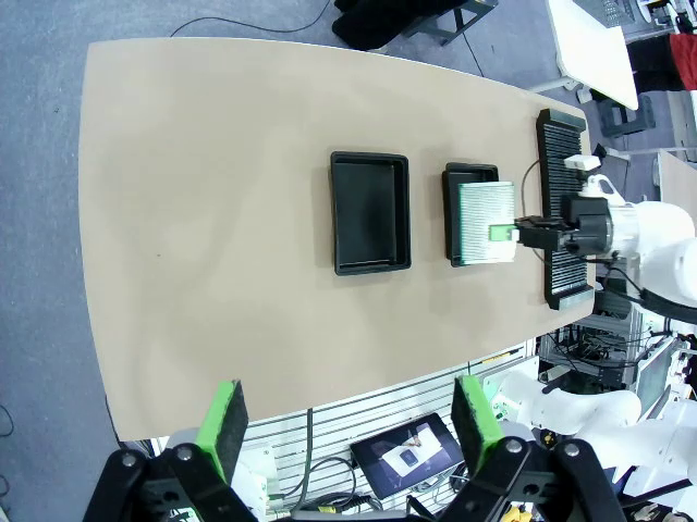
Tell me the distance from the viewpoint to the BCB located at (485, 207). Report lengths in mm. about 533 mm
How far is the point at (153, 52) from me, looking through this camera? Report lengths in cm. about 45.8 cm
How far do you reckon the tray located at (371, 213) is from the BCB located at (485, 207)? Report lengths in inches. about 7.5 in
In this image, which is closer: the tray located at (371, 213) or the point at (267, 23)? the tray located at (371, 213)
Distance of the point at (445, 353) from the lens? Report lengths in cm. about 74.1 cm
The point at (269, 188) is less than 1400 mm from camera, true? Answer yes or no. yes
